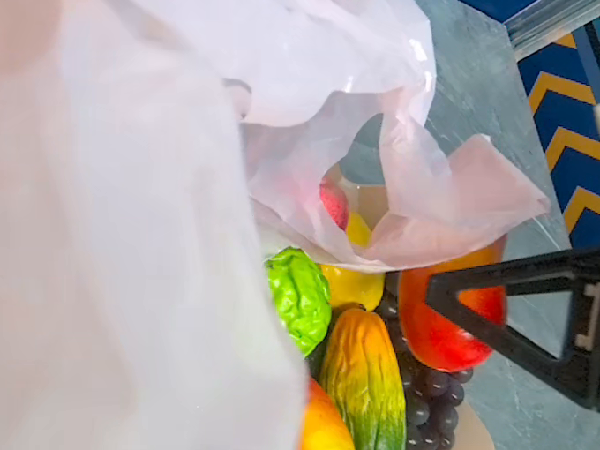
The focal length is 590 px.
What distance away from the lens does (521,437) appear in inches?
24.47

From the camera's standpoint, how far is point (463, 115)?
0.744 metres

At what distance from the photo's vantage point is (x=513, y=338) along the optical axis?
0.998 feet

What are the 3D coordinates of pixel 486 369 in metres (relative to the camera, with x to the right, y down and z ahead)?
(0.163, 0.125, 0.618)

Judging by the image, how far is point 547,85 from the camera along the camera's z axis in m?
0.935

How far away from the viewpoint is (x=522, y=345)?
0.300 meters

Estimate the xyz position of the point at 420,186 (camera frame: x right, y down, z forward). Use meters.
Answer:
(0.052, -0.017, 0.299)

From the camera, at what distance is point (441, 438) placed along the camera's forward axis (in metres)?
0.437

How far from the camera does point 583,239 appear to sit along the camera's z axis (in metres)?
0.874

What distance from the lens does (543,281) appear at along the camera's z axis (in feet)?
1.022

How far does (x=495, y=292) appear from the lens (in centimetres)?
33.8

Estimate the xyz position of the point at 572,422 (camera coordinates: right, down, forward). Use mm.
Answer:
(260, 184, 689)
